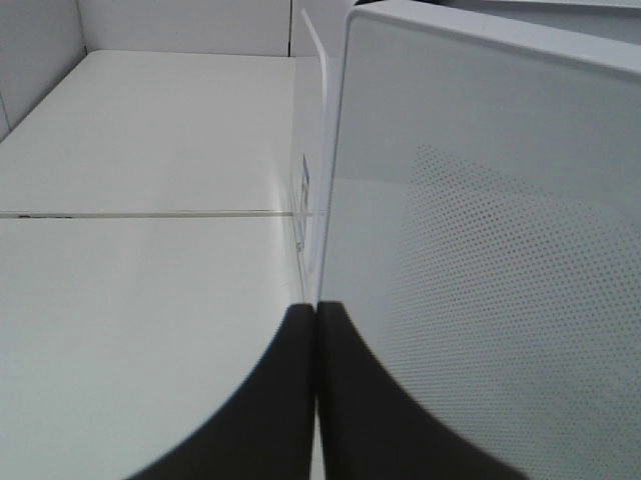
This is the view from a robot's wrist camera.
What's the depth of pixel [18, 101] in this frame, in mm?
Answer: 663 mm
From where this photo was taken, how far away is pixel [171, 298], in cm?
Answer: 40.9 cm
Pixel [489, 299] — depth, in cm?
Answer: 18.9 cm
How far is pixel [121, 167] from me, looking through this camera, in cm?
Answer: 59.4 cm
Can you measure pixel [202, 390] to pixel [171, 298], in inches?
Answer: 3.9 in
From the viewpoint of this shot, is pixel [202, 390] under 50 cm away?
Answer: yes
